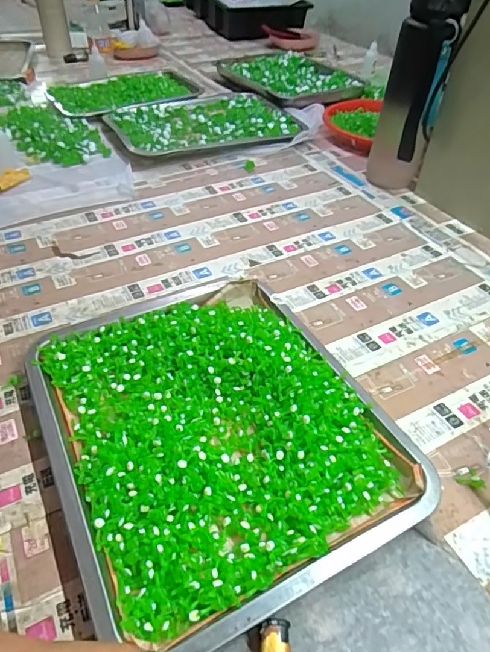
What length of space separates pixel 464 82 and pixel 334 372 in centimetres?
46.4

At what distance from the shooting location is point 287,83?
40.64 inches

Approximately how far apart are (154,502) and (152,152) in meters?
0.652

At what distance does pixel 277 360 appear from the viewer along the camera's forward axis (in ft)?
1.380

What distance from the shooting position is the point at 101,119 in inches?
37.95

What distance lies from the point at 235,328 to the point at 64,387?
0.167 metres

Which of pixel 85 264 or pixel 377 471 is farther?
pixel 85 264

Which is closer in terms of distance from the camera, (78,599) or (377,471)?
(78,599)

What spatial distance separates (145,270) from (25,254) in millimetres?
164

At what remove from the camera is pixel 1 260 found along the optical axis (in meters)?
0.590

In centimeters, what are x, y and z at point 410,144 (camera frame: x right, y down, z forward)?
(24.2, -26.6, 67.3)

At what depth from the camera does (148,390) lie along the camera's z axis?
41.4 centimetres

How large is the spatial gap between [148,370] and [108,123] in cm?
71.5

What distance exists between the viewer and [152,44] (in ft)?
4.858

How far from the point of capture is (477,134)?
2.225 ft

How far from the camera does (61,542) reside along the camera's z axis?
32.8 centimetres

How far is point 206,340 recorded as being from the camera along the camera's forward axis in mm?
445

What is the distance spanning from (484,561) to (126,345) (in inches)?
13.61

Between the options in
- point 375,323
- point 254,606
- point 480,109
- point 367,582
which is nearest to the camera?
point 254,606

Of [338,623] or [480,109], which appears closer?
[338,623]

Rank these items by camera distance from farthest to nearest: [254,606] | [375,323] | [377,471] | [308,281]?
1. [308,281]
2. [375,323]
3. [377,471]
4. [254,606]

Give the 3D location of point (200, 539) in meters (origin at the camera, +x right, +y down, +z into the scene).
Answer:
(-0.031, 0.149, 0.321)

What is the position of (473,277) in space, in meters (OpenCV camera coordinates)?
(0.286, -0.061, 0.578)
